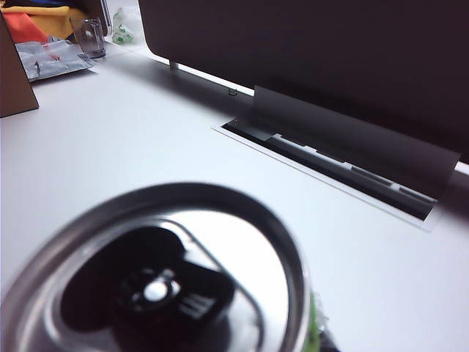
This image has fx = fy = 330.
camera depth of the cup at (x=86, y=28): 92.3 cm.
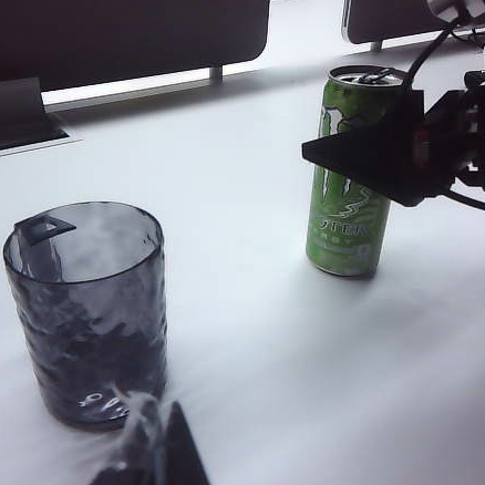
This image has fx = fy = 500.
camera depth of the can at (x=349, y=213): 34.6 cm.
